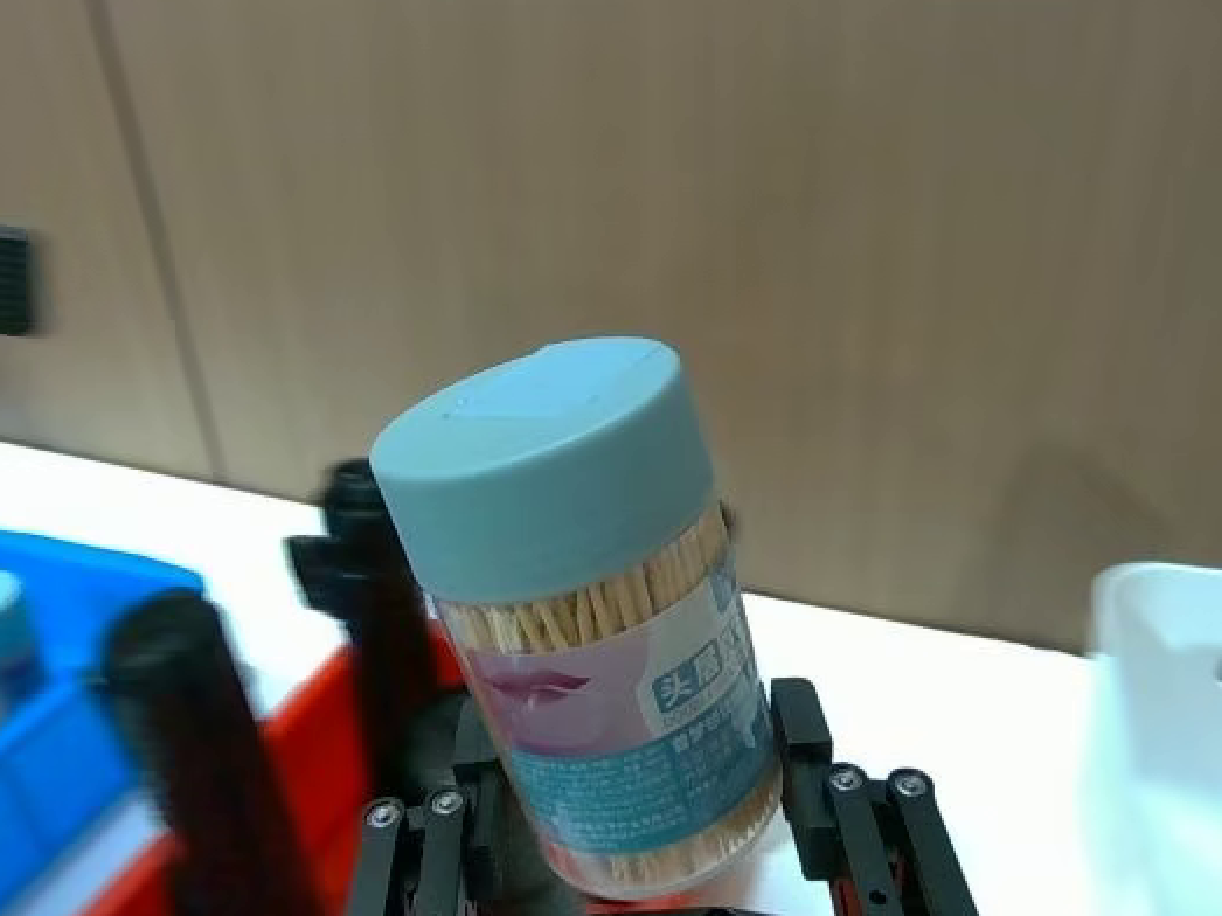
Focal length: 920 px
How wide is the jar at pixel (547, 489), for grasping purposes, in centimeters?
Somewhere near 4 centimeters.

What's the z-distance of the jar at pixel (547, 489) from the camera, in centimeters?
Somewhere near 11 centimeters.

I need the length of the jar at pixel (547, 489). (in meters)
I'd guess 0.08 meters.

